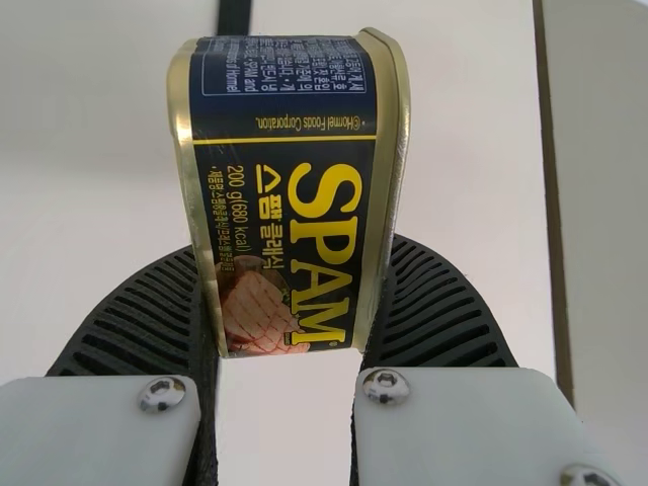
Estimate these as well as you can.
(1) If I'm looking through this camera, how far away is pixel <279, 279> (centimetres)?
Solution: Around 9.5 centimeters.
(2) Is it the can near <289, 192> or the strip near <235, 17> that's farther from the camera?
Solution: The strip is more distant.
(3) Tell me the distance between the camera and pixel <19, 176>. (in centimetres)
Solution: About 22.3 centimeters from the camera.
